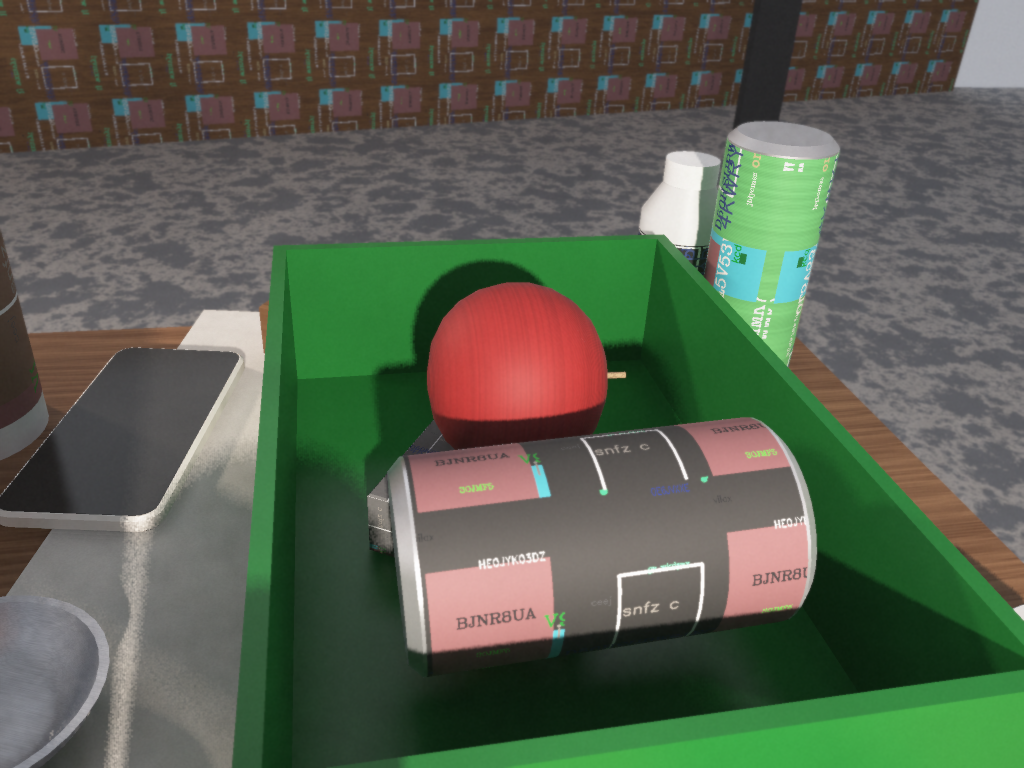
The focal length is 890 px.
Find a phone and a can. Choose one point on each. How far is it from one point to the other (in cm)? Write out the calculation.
Phone: at (124, 443), depth ~ 39.7 cm
Can: at (770, 224), depth ~ 42.4 cm
Gap across the image ~ 31.4 cm
Depth gap = 42.4 - 39.7 = 2.7 cm
Straight-line distance = sqrt(gap across the image**2 + depth gap**2) = sqrt(31.4**2 + 2.7**2) = 31.5 cm
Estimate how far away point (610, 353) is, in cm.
49.2
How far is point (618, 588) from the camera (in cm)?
24.8
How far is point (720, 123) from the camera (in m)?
4.240
